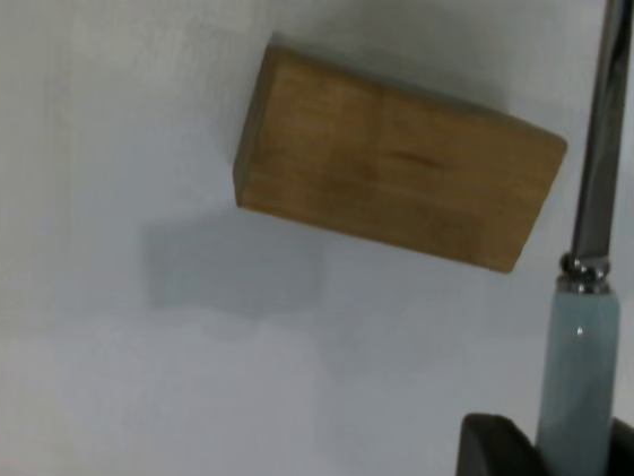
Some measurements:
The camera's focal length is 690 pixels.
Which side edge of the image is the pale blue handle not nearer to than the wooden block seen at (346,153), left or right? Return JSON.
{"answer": "left"}
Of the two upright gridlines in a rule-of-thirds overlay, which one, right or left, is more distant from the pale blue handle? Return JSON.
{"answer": "left"}
